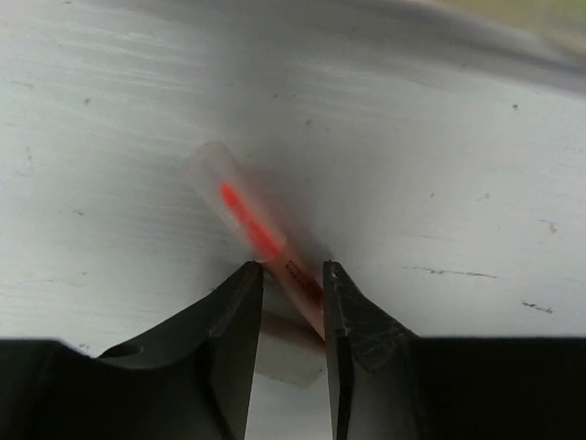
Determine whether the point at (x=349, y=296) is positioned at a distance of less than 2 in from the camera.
no
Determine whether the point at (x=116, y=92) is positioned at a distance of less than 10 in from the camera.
yes
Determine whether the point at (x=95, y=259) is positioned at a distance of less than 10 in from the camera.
yes
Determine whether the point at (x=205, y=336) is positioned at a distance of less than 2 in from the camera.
no
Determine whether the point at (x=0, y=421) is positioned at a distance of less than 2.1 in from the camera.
yes
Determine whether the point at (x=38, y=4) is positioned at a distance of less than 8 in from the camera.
yes
